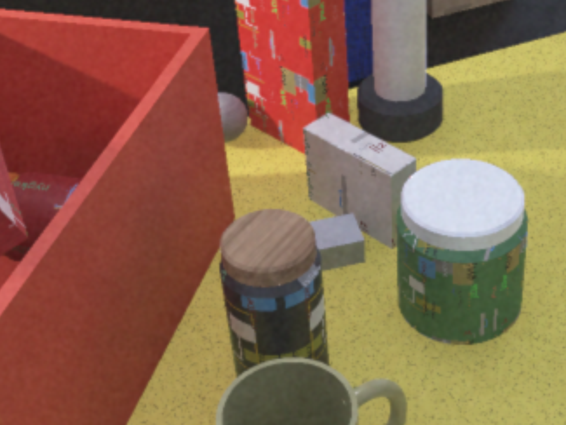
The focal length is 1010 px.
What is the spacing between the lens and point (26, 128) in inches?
31.16

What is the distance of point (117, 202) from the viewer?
0.594 metres

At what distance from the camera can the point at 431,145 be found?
85.2 centimetres

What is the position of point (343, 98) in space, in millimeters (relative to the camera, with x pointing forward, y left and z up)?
(831, -50, 95)

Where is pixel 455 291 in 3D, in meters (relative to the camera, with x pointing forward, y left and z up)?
(0.639, -0.109, -0.050)

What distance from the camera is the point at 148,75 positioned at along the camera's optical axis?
0.722 m

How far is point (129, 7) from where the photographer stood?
250.5 cm

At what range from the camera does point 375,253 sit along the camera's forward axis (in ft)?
2.472

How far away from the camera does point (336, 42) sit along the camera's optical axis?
79.4 centimetres

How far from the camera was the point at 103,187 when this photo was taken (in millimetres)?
574

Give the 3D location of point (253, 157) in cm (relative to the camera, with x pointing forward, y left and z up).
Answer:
(85.9, 2.5, 4.7)

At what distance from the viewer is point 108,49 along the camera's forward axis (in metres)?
0.718
